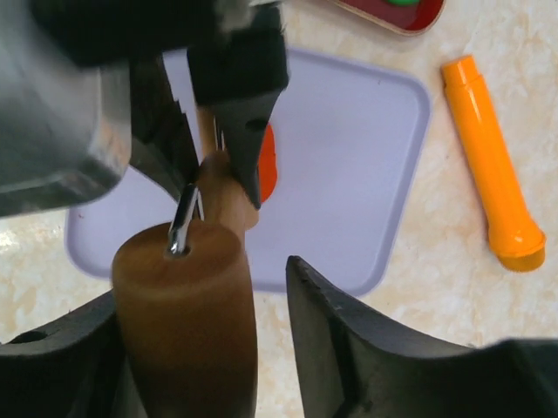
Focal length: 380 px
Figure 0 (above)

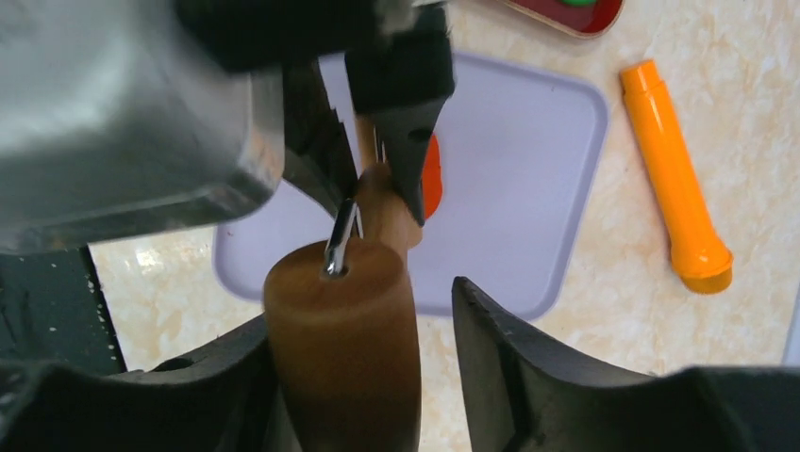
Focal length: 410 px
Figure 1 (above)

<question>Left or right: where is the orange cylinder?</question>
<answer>right</answer>
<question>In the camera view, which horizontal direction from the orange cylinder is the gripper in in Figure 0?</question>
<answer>left</answer>
